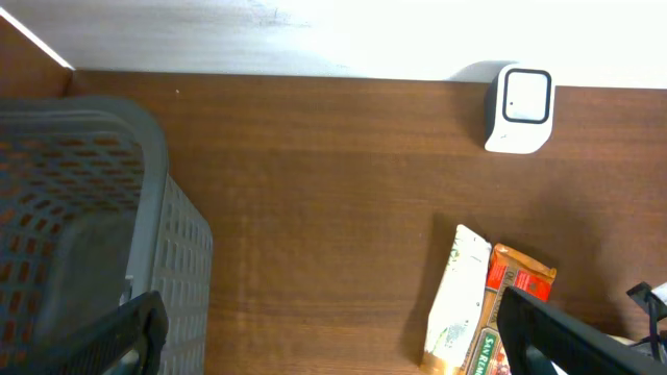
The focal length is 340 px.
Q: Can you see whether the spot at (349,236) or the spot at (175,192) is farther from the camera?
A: spot at (349,236)
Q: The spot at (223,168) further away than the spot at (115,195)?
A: yep
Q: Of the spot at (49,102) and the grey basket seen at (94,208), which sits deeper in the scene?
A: grey basket seen at (94,208)
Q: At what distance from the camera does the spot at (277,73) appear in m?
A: 0.634
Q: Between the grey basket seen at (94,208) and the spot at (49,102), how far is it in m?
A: 0.273
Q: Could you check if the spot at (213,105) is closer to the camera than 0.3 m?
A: nope
